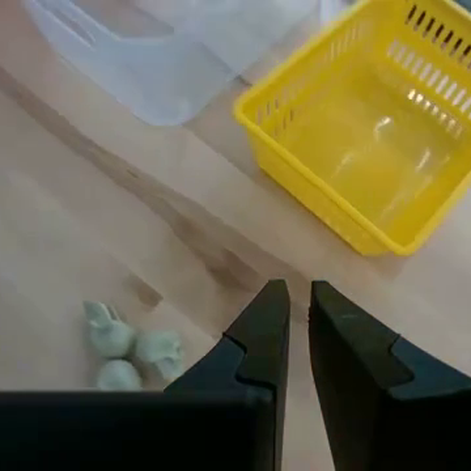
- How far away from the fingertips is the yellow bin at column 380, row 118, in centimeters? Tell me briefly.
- 20.8 cm.
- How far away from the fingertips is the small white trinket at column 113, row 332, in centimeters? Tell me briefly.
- 13.3 cm.
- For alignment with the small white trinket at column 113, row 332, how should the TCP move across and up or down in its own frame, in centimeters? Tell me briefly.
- Move the gripper 8.5 cm left and 6.3 cm down.
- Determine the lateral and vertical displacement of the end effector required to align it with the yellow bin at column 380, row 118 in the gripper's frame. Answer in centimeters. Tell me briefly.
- Move 6.5 cm right and 2.8 cm up.
